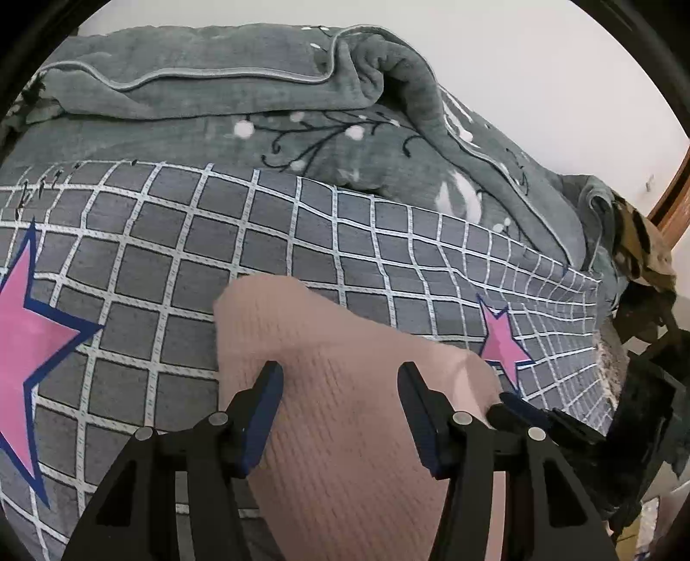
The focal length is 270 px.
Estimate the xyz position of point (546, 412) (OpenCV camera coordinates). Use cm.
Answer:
(17.7, 9.7, 16.3)

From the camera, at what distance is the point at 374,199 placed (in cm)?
27.3

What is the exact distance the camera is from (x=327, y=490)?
3.48 inches

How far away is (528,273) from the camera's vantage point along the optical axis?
348mm

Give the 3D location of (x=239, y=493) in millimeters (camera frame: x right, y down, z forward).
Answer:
(-51, 98, 101)

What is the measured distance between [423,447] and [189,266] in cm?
16.9

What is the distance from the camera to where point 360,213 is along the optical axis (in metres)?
0.262

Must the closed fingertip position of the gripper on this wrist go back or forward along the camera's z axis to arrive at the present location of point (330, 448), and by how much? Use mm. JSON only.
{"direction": "back", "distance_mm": 29}

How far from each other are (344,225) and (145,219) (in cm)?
17.6

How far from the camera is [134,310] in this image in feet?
0.417

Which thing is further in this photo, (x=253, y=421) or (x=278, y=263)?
(x=278, y=263)

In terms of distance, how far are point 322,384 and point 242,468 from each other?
0.202 feet

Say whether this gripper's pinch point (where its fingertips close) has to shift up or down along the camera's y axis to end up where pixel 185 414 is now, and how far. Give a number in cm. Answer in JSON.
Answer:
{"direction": "down", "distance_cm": 2.6}

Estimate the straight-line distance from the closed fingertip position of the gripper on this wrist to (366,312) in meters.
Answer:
0.082

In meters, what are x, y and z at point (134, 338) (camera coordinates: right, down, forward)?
(-0.121, 0.022, 0.120)

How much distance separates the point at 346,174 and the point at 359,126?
5.4cm

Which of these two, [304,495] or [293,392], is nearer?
[304,495]

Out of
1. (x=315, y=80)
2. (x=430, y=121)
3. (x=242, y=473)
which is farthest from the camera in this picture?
(x=430, y=121)

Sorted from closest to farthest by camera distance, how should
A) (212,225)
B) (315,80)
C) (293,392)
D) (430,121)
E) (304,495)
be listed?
(304,495)
(293,392)
(212,225)
(315,80)
(430,121)

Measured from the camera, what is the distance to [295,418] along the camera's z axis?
10.7 cm

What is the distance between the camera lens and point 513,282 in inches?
13.47

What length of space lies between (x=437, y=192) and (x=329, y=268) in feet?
0.560

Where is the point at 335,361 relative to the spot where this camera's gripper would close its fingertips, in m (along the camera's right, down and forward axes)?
(-0.002, -0.005, -0.003)

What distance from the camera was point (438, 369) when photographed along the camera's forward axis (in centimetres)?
16.6

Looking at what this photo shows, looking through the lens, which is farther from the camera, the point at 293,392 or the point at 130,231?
the point at 130,231

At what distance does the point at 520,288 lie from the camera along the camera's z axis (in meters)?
0.353

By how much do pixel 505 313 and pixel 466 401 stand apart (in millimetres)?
197
